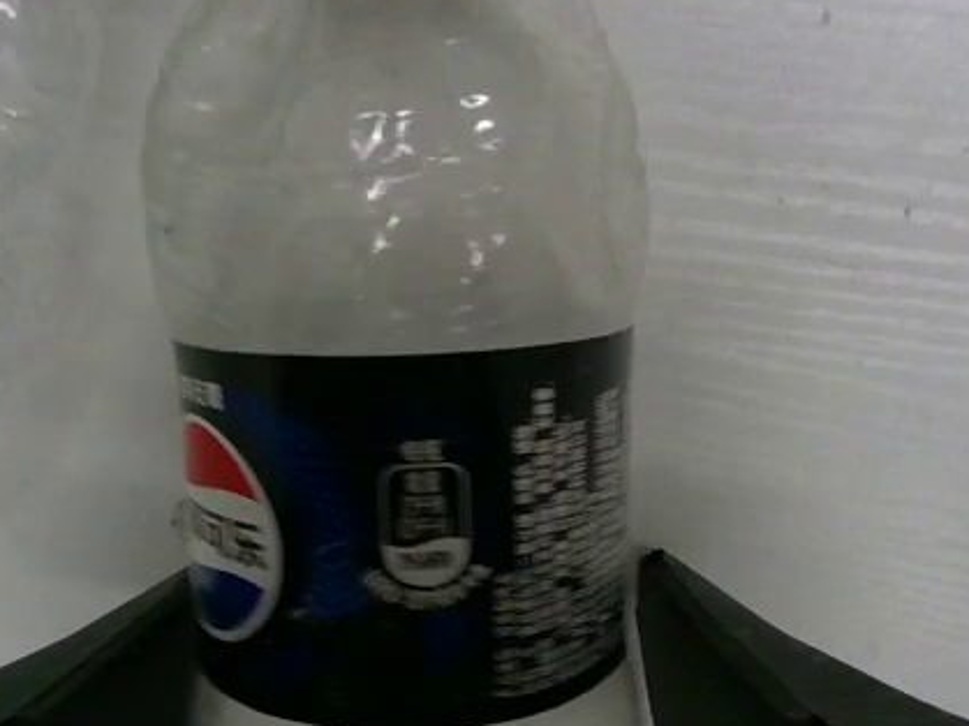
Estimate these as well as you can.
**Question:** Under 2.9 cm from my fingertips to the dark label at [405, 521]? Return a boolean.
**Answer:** false

